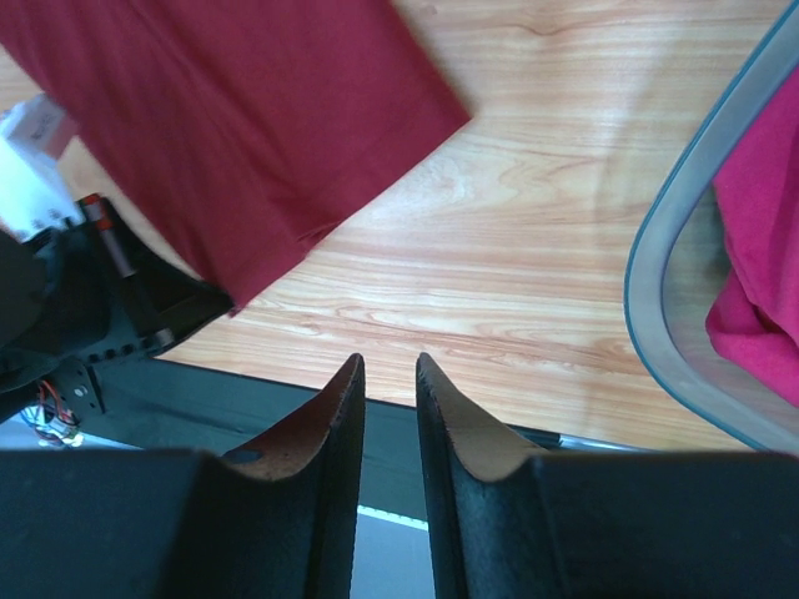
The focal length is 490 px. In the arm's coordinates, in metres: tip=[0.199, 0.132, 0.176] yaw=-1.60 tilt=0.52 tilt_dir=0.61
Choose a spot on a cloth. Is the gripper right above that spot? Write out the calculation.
Cloth: pixel (247, 121)
Where the gripper would land: (481, 217)
Error right in the picture ~ -0.149 m
Error up in the picture ~ 0.051 m
Picture right, in the arm's axes = (cos(yaw), sin(yaw)) = (cos(-1.60), sin(-1.60)) = (-0.029, -1.000)
Picture up, in the arm's axes = (-sin(yaw), cos(yaw)) = (1.000, -0.029)
Move = error right * picture right + error up * picture up = -0.149 * (-0.029, -1.000) + 0.051 * (1.000, -0.029) = (0.055, 0.148) m
Goal = tip + move = (0.199, 0.132) + (0.055, 0.148) = (0.254, 0.280) m
Distance to move = sqrt(0.055**2 + 0.148**2) = 0.158 m
Lined up (within 0.02 m)? 0.158 >= 0.02, so no
